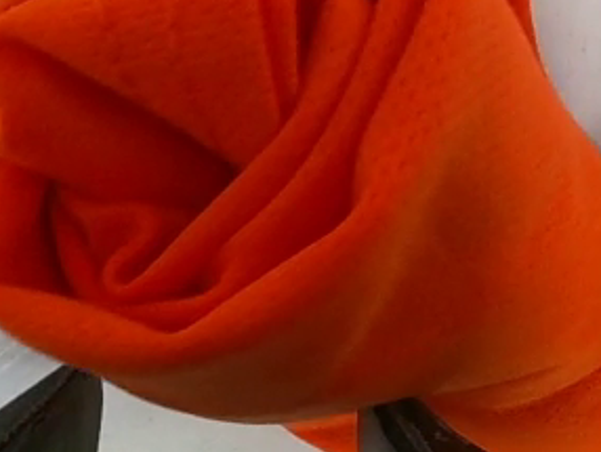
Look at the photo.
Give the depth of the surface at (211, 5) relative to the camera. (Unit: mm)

88 mm

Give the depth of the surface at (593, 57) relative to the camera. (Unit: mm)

150 mm

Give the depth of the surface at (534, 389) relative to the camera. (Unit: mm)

128 mm

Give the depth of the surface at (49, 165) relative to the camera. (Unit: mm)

99 mm

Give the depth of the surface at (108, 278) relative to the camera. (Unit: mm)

99 mm

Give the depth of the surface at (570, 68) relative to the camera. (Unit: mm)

150 mm

